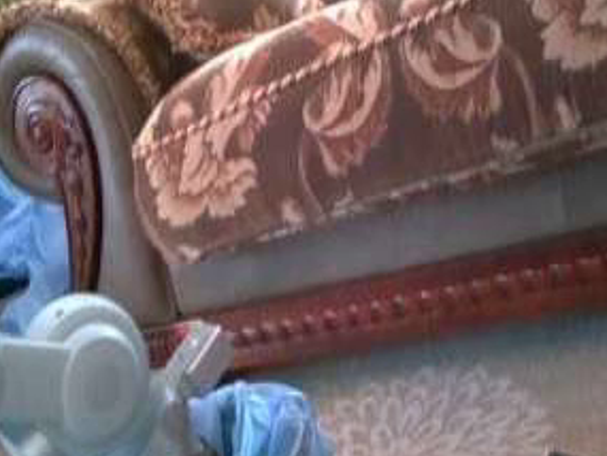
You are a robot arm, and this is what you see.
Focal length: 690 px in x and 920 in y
Tell me how far into the scene the point at x=356, y=322 sits, measured from the camera.
110.0 cm.

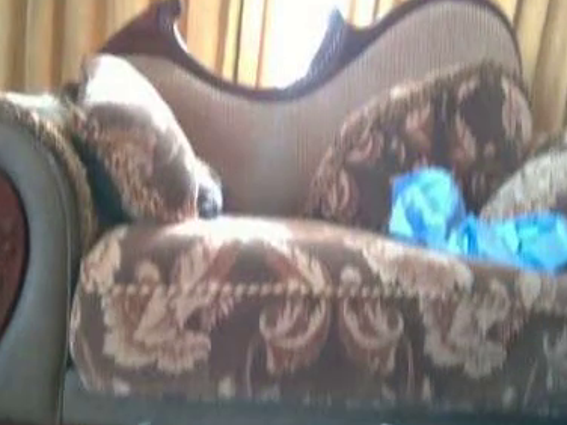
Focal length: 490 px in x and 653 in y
Tell me how far into the scene the point at x=196, y=359 sits, measured from the camera.
86.0 cm.

